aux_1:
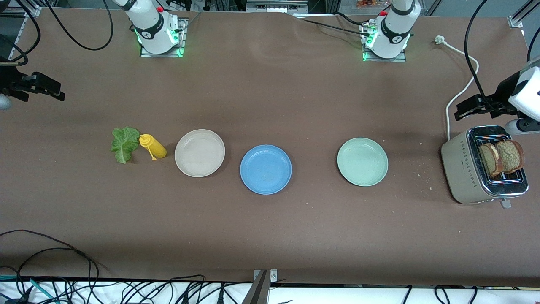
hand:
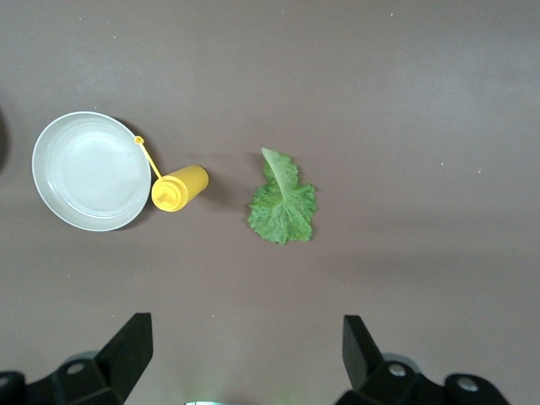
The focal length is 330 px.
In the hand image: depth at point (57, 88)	0.53 meters
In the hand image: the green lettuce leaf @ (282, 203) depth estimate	0.54 meters
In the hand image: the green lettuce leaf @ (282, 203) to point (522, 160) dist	0.41 meters
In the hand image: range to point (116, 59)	0.52 meters
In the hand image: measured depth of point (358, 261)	0.58 meters
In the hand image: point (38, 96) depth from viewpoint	0.53 meters
